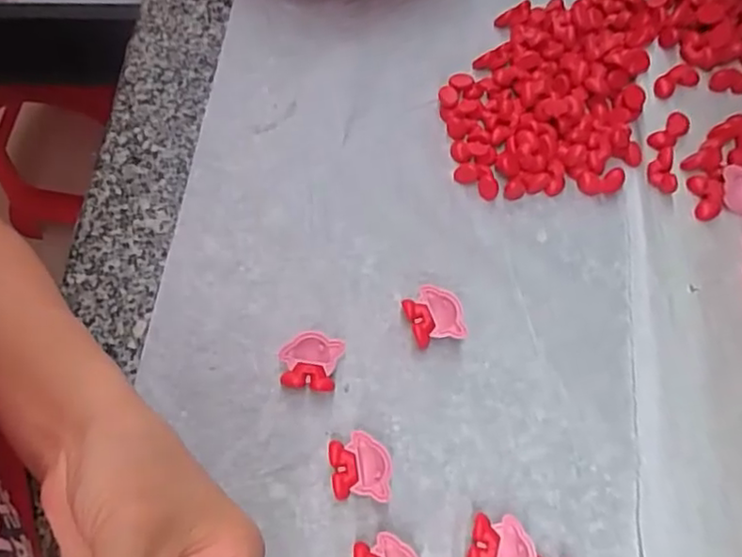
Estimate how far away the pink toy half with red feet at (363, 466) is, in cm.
35.3
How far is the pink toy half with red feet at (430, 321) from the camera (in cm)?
38.5
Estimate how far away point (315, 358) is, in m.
0.365
